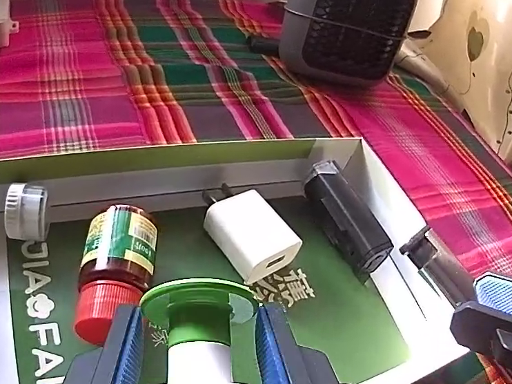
In camera coordinates, the white charger has a depth of 8 in.
